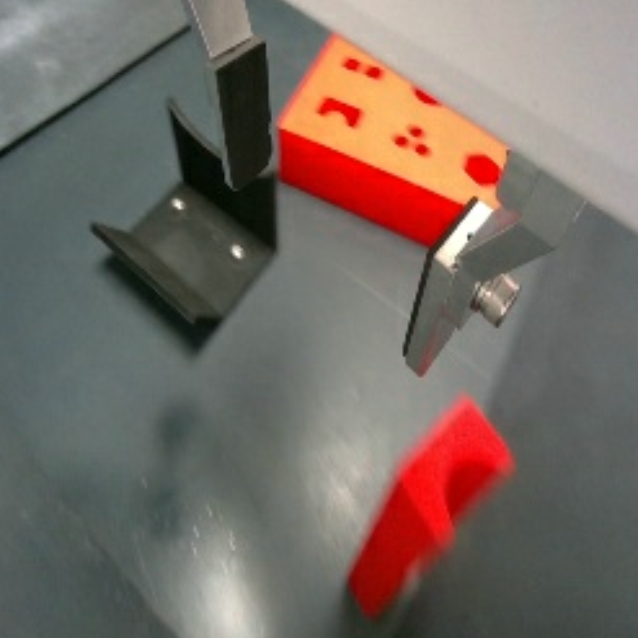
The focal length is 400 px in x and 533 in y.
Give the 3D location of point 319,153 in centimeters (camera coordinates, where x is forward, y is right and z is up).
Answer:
(38.3, 0.0, 11.8)

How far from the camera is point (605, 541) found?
20.7 centimetres

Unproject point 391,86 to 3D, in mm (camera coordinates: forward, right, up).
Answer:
(422, 75, 182)

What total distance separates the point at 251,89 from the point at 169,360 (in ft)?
0.718

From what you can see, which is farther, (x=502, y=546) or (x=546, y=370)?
(x=546, y=370)

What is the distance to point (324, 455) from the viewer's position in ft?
0.973

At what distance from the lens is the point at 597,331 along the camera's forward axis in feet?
0.968

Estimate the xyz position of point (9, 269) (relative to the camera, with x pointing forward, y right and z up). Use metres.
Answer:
(0.351, -0.279, 0.033)

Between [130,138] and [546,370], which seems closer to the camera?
[546,370]

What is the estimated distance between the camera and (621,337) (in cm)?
28.0

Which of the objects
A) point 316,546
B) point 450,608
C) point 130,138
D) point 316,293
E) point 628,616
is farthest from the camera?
point 130,138

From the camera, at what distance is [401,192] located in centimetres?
37.1

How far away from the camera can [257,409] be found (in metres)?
0.309

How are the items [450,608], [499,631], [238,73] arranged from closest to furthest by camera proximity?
[238,73] → [499,631] → [450,608]

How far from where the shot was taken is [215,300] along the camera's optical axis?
13.50 inches

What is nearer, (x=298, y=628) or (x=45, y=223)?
(x=298, y=628)

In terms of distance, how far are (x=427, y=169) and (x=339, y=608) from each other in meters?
0.279

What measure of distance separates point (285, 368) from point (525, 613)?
198 mm

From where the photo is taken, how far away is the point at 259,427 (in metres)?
0.303

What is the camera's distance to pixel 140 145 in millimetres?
434

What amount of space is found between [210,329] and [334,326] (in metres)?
0.105

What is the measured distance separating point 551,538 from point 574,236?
24.6 centimetres

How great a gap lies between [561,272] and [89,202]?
1.473 ft
